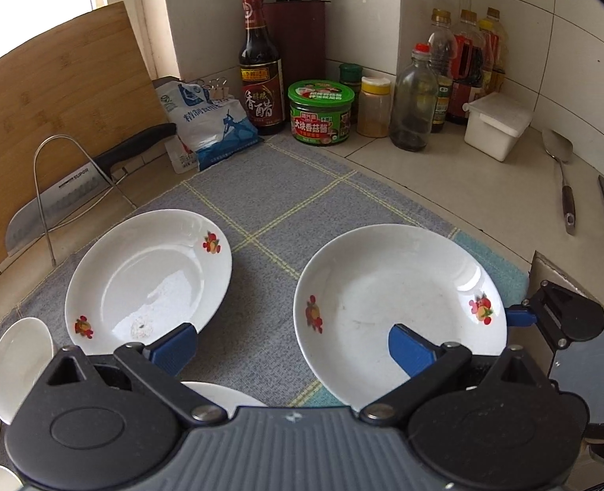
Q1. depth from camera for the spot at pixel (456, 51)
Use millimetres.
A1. Approx. 377mm

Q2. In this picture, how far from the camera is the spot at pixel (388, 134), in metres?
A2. Approx. 0.46m

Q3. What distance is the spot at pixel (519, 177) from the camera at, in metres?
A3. Approx. 0.40m

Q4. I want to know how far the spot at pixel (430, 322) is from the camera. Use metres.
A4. Approx. 0.23m

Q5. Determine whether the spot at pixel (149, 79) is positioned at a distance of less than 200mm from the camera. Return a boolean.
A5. False

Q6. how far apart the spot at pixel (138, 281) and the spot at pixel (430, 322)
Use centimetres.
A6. Approx. 28cm

